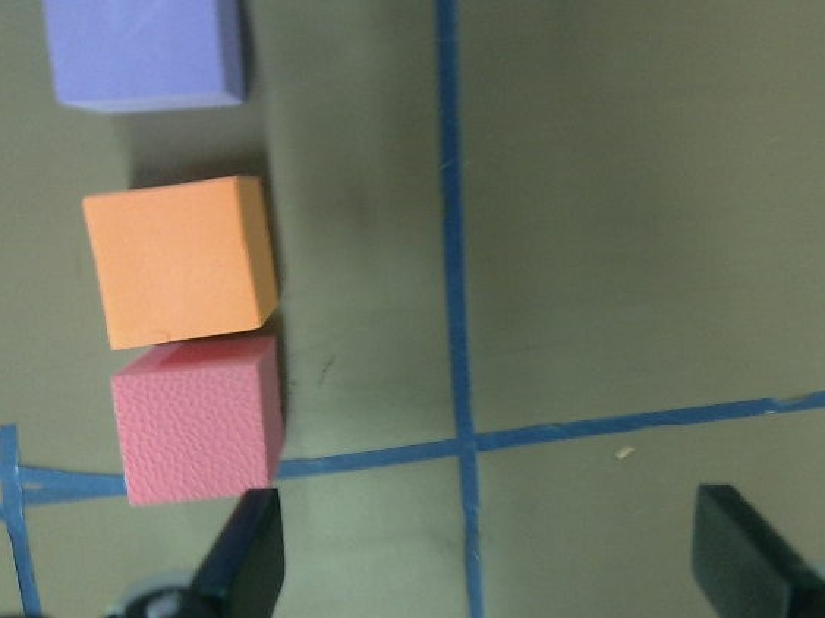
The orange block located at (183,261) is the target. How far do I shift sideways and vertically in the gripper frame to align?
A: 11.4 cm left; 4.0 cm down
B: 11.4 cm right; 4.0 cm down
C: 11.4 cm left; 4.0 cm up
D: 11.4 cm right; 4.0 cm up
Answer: C
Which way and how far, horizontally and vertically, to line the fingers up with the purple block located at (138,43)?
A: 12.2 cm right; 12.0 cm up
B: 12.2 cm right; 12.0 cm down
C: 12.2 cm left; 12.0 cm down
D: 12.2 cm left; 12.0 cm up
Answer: D
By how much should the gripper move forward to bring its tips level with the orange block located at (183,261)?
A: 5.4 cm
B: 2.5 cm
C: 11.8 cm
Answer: C
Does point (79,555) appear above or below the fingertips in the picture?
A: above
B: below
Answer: B
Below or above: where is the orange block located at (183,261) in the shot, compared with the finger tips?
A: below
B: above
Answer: B
